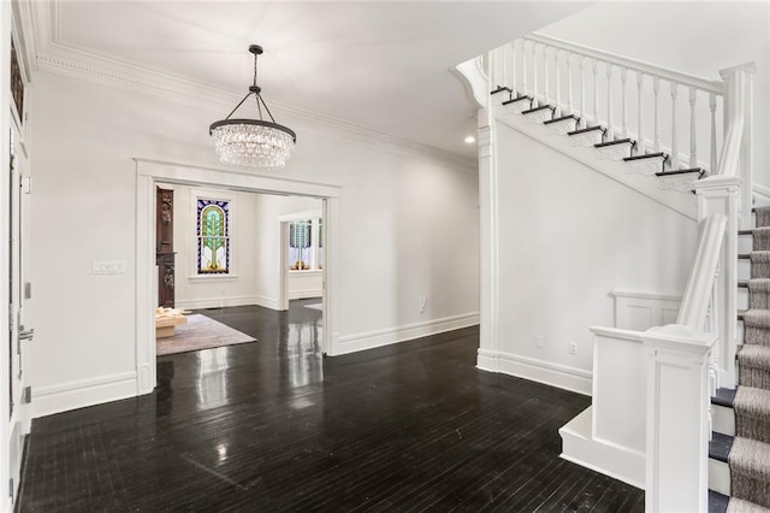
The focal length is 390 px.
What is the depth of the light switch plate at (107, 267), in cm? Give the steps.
Opposite edges: (92, 267), (125, 267)
Real span ~ 30.1 cm
Span in the image = 125 - 92 = 33 px
Distance = focal length * real span / span in the image = 390 * 30.1 / 33 = 355.7 cm
